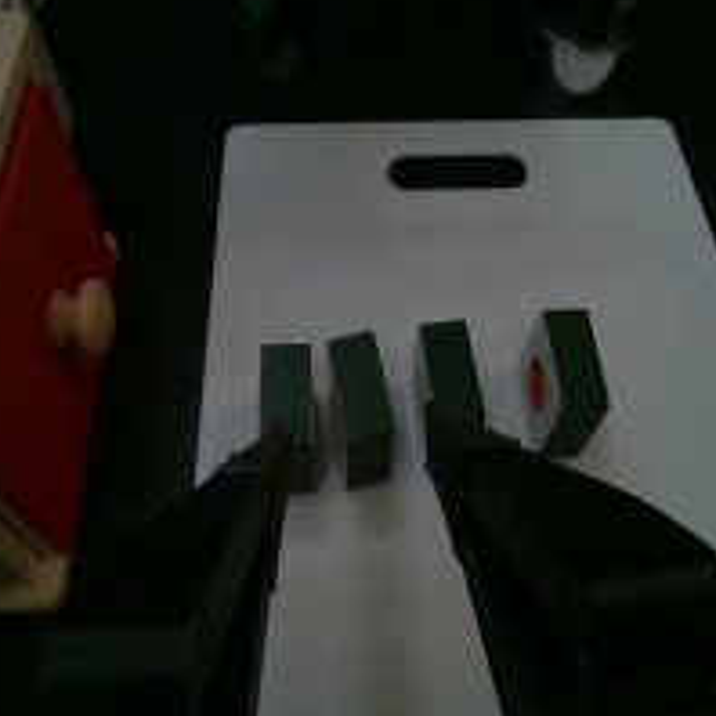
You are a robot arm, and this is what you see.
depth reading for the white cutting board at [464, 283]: 265mm
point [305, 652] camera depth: 204mm
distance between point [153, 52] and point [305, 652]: 270mm
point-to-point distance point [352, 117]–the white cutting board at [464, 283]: 100mm
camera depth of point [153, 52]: 331mm
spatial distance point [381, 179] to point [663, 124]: 158mm
